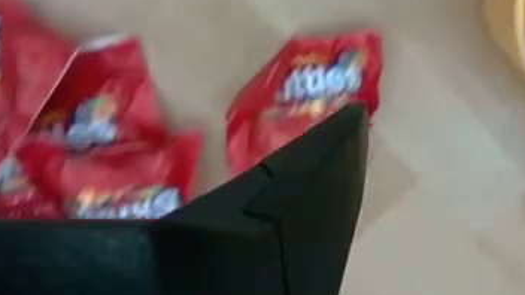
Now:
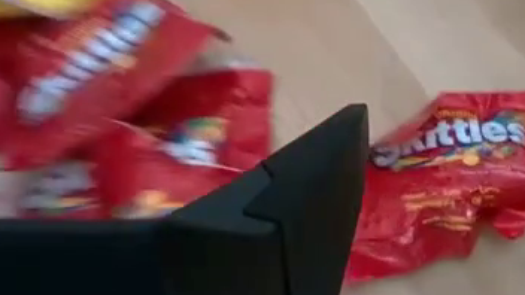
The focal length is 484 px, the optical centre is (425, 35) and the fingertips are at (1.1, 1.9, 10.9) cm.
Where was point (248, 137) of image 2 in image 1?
[139, 101]
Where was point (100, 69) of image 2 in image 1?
out of view
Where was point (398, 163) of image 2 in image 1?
[264, 113]
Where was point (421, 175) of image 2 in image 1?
[282, 122]
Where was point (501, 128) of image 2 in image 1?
[341, 75]
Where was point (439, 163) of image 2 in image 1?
[294, 114]
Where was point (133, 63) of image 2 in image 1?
out of view
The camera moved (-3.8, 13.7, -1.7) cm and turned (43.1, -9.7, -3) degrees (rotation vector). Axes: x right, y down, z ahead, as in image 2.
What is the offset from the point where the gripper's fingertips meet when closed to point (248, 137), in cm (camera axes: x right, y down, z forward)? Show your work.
In image 1: (139, 101)
Lens distortion: small
Corrected for the turn = (139, 101) rotated by (-43.1, 9.7, 3) degrees = (117, 562)
Shift in y = 562 - 137 = 425 px
Pixels from centre = 562 - 35 = 527 px
Depth = (focal length * move down - pixels from centre * move ahead) / shift = (484 * 13.7 - 527 * (-1.7)) / 425 = (6630.8 - (-895.9)) / 425 = 7526.7 / 425 = 17.7 cm
Right of the camera = (x - centre x) * depth / focal length = (248 - 425) * 17.7 / 484 = -6.5 cm
Down from the camera = (y - centre y) * depth / focal length = (137 - 35) * 17.7 / 484 = 3.7 cm
Offset = (right, down, depth) - fingertips = (-6.5, 3.7, 17.7) - (1.1, 1.9, 10.9) = (-7.6, 1.8, 6.8) cm
Would the fingertips close on that exact spot? no
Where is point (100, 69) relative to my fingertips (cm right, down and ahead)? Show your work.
In image 1: out of view, so can't triangulate
Depth by eye: about 17.1 cm
Right of the camera = (x - centre x) * depth / focal length = (100 - 425) * 17.1 / 484 = -11.5 cm
Down from the camera = (y - centre y) * depth / focal length = (69 - 35) * 17.1 / 484 = 1.2 cm
Offset = (right, down, depth) - fingertips = (-11.5, 1.2, 17.1) - (1.1, 1.9, 10.9) = (-12.6, -0.7, 6.2) cm
Would the fingertips close on that exact spot? no
